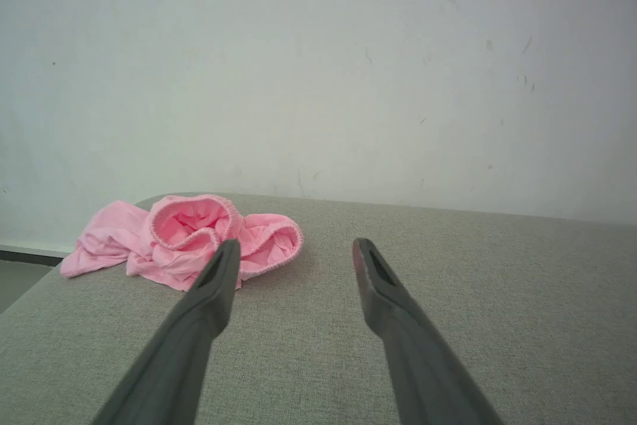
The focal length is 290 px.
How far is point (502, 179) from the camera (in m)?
0.597
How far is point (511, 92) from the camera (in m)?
0.515
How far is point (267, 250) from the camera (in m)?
0.309
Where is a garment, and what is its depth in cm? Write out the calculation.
Location: (168, 238)
Endpoints: (180, 196), (182, 289)
Size in pixels = √((182 − 180)² + (289 − 196)²) = 93 px
Real size ≈ 9.8 cm
Depth = focal length × real size / size in pixels = 290 × 9.8 / 93 = 30.6 cm
